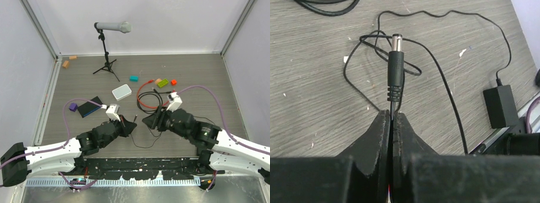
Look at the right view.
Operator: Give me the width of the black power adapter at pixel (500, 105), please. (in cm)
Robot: Around 5.1 cm
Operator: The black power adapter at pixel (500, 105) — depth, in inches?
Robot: Around 17.1 in
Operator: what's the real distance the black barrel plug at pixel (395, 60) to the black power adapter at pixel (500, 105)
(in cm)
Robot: Around 35.5 cm
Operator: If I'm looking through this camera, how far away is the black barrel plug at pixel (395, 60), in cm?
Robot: Around 13.0 cm
